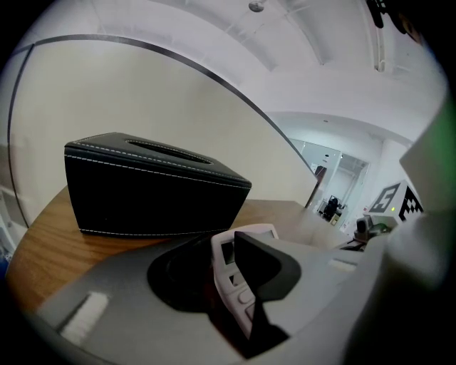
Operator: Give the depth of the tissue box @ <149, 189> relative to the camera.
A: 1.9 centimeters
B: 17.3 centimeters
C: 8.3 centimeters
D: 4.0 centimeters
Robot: C
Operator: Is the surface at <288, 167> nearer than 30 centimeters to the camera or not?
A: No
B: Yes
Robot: A
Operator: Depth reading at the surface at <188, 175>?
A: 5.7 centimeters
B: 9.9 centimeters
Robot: B
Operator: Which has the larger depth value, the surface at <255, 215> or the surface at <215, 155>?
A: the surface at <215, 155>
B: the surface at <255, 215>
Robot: B
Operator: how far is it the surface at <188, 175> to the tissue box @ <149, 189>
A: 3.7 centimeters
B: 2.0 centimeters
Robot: A
